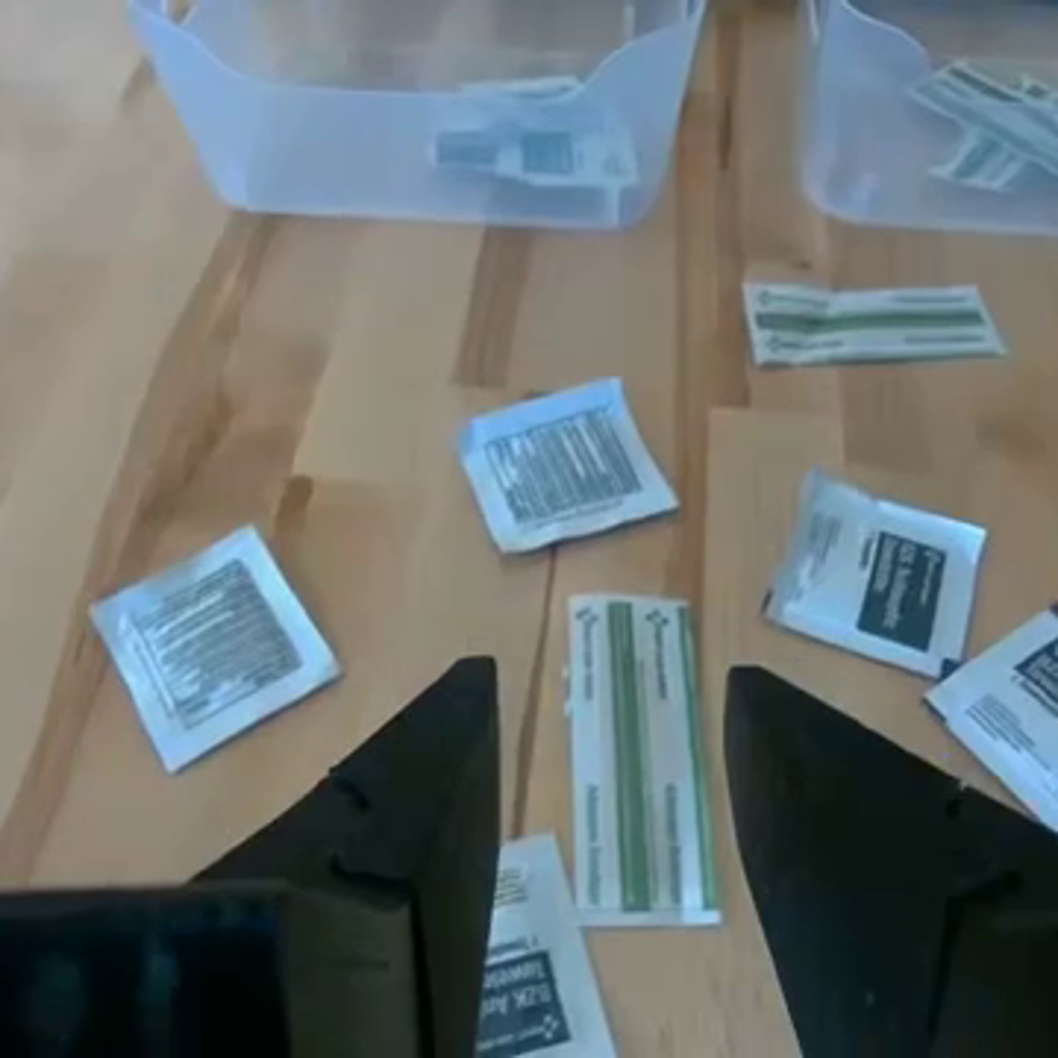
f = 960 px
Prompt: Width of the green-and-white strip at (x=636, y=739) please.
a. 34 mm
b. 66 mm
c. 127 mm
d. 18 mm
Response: a

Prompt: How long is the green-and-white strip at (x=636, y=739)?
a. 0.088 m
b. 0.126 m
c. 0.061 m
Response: a

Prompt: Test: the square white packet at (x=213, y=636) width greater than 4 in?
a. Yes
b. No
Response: b

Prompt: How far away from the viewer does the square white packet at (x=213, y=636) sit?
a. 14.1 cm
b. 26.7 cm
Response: b

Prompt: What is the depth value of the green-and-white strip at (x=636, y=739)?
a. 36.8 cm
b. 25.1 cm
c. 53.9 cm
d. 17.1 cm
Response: b

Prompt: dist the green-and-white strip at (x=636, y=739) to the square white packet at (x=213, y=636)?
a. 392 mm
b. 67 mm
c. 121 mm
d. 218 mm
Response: c

